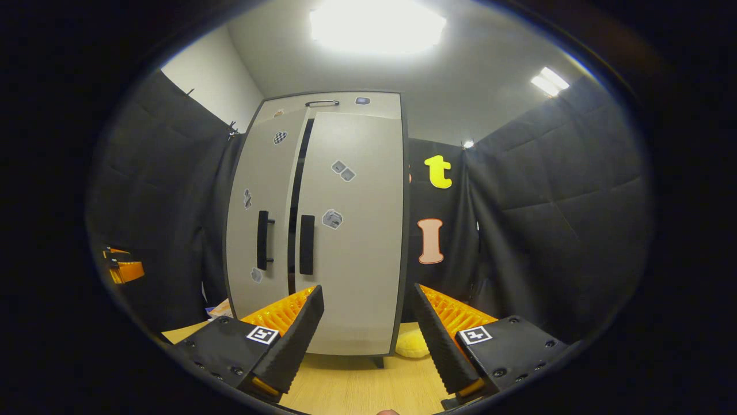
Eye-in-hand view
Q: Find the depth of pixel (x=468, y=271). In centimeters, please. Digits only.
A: 108.9
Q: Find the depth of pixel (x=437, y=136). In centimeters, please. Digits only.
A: 138.1
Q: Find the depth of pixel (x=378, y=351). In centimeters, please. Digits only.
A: 39.7
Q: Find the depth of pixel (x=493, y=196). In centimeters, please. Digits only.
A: 97.0
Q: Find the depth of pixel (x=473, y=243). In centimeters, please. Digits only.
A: 111.3
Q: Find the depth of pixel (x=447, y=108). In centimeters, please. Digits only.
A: 140.3
